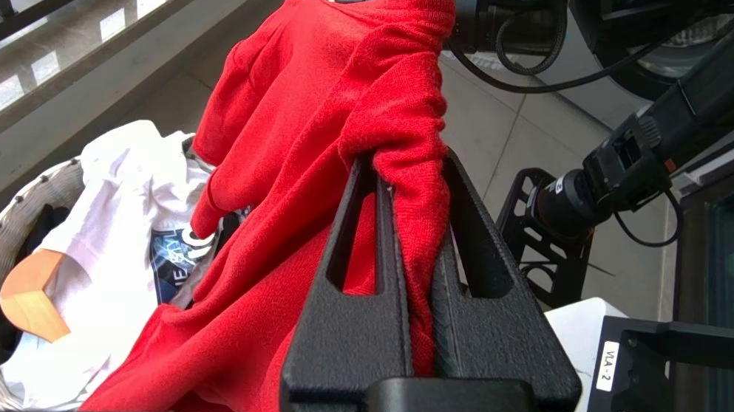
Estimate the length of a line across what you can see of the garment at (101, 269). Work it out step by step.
Actual span ≈ 15.3 cm
Opposite edges: (40, 245), (156, 292)
Apparent span = √((156 - 40)² + (292 - 245)²) = 125 px
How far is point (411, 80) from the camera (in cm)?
12.6
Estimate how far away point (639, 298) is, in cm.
138.0
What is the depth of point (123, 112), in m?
1.068
